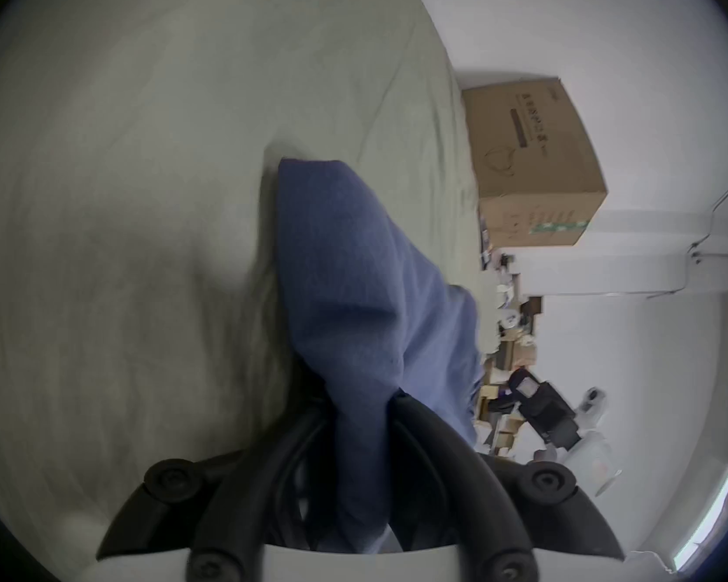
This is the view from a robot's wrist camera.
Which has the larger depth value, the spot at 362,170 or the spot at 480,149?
spot at 480,149
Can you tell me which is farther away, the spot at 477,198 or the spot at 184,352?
spot at 477,198
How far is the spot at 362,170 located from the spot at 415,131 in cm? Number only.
12.2
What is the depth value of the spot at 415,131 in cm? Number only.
20.1
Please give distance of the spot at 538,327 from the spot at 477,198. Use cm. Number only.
252.0
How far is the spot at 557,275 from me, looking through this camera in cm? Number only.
237.4
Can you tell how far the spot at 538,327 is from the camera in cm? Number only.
246.4
